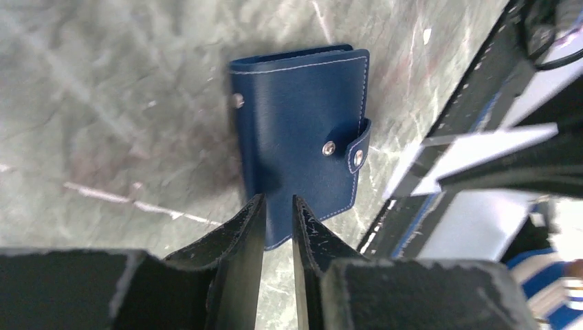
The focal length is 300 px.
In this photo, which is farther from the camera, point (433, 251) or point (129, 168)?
point (433, 251)

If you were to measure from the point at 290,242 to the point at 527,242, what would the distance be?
1083mm

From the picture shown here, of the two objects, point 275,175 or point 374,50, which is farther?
point 374,50

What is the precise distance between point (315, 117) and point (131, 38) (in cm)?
8.7

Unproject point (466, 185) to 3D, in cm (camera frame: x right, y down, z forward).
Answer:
(8.9, 1.0, 14.9)

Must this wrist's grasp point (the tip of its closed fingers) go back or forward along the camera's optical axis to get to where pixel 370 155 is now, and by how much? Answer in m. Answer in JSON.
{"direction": "forward", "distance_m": 0.072}

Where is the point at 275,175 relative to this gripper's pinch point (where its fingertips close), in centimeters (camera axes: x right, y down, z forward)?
(-0.2, -1.3, 0.5)

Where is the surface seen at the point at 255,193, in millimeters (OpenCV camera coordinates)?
(-18, 14, 153)

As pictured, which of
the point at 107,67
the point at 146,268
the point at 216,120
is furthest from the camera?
the point at 216,120

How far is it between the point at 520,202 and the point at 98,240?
684 millimetres

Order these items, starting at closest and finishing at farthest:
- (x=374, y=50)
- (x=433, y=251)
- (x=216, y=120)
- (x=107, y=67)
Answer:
1. (x=107, y=67)
2. (x=216, y=120)
3. (x=374, y=50)
4. (x=433, y=251)

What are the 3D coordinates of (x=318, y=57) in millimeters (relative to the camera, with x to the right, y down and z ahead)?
(13, -51, 139)

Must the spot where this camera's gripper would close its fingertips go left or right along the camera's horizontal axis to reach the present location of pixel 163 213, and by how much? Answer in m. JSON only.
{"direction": "left", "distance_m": 0.055}

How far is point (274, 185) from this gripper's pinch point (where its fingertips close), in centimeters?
1.1

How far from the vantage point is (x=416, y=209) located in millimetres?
300

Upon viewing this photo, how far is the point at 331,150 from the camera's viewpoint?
0.170 meters

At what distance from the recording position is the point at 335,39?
16.0cm

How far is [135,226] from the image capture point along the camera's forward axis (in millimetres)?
136

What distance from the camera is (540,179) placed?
0.137 m

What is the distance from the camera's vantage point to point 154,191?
0.443 ft

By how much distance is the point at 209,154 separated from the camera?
0.472ft

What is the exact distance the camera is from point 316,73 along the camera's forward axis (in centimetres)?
14.2

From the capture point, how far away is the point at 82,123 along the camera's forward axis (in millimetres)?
109

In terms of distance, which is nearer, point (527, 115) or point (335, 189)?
point (527, 115)

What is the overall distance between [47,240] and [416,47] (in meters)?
0.232

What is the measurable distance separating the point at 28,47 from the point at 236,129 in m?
0.080

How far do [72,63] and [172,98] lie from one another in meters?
0.035
